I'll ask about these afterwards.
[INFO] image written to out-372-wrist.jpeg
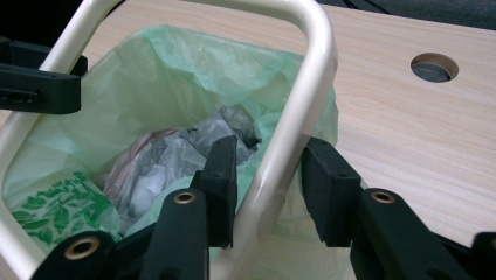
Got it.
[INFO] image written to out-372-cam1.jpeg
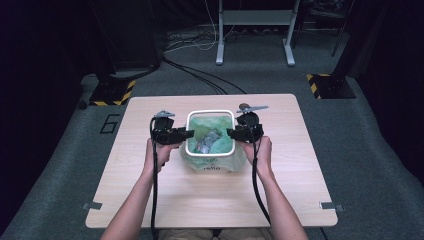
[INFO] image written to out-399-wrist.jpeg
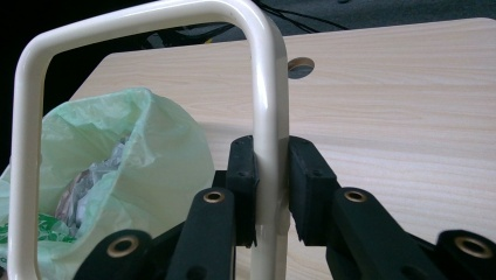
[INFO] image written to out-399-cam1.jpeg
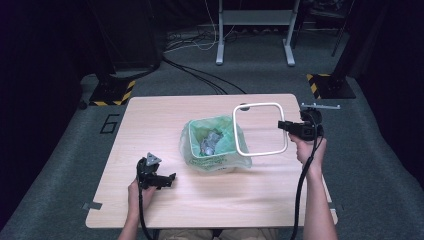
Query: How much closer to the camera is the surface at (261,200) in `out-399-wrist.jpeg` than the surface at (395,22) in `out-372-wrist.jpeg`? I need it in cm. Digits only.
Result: 26.3
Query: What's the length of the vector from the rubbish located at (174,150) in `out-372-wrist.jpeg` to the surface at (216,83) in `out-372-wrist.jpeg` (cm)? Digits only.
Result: 5.8
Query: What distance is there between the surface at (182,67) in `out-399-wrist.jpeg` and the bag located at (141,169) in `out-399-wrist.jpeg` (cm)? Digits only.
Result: 35.2
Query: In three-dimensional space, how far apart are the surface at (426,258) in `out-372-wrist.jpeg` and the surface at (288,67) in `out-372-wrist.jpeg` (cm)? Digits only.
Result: 12.0
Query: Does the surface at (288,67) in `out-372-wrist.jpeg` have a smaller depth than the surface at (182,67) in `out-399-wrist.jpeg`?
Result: yep
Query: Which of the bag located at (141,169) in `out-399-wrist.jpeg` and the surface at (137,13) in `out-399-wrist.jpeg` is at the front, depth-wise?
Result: surface at (137,13) in `out-399-wrist.jpeg`
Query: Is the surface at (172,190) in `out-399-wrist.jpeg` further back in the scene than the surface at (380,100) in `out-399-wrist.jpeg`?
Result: nope
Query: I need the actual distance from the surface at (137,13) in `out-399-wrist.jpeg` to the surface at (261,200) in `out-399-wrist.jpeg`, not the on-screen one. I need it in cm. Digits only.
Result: 12.6
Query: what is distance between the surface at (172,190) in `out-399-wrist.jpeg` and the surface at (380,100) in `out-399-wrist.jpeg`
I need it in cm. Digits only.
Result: 27.3
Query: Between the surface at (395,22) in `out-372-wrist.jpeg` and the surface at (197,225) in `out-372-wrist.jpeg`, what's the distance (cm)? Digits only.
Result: 40.9
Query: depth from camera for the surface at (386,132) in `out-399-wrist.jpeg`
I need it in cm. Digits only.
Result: 29.6
